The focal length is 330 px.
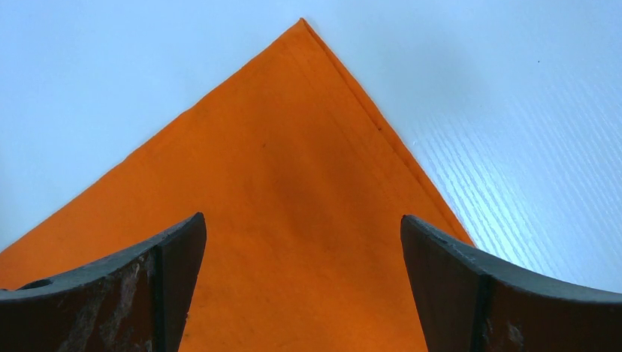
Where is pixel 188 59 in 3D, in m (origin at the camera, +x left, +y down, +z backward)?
(0.094, -0.089, -0.248)

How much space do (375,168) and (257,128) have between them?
89 millimetres

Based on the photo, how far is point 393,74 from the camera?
218 mm

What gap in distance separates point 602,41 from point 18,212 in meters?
0.451

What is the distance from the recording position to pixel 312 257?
0.741ft

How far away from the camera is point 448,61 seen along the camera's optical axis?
0.694 feet

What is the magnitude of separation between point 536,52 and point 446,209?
113mm

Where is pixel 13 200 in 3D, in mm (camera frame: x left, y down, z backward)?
(258, 22, -278)

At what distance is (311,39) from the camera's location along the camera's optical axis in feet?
0.752

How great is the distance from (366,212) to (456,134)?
0.077 metres

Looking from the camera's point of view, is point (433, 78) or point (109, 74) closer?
point (433, 78)

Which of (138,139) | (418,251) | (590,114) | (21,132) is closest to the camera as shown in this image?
(418,251)

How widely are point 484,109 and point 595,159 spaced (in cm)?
7.0

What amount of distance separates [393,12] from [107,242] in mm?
277

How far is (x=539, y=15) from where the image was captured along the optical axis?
0.660 ft

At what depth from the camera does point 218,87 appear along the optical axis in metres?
0.243

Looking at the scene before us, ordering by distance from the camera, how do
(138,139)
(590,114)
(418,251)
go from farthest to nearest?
(138,139) > (590,114) > (418,251)

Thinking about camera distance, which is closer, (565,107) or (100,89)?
(565,107)

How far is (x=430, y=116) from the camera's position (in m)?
0.213

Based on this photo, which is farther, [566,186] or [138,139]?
[138,139]

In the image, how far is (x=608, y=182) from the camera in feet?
0.630

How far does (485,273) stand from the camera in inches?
3.24

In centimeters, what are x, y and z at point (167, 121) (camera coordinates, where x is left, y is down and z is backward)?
(11.1, -4.2, -25.0)
